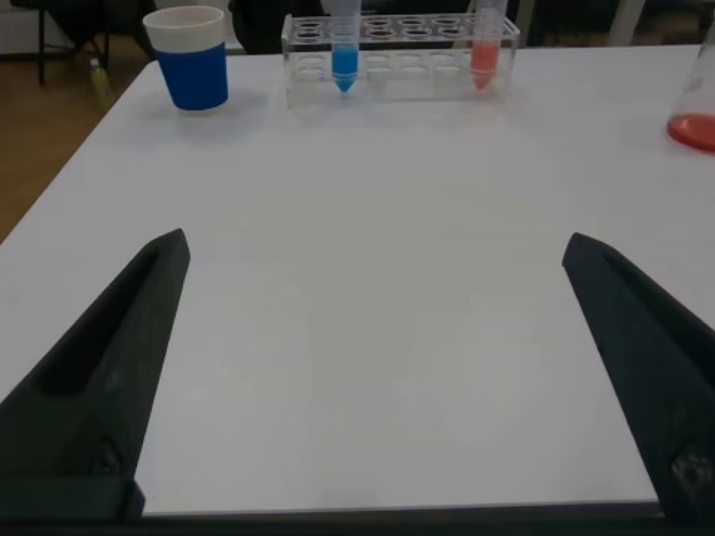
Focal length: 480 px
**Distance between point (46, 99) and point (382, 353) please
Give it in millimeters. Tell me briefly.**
It's about 2669mm.

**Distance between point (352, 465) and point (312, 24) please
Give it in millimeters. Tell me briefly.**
It's about 464mm.

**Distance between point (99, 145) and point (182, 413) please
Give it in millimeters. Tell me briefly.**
It's about 320mm.

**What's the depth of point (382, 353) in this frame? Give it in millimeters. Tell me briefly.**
Estimated at 276mm.

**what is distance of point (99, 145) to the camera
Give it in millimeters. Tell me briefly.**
Maybe 448mm.

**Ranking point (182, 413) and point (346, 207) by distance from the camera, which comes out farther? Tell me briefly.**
The farther one is point (346, 207).

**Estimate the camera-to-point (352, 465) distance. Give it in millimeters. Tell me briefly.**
It's about 228mm away.

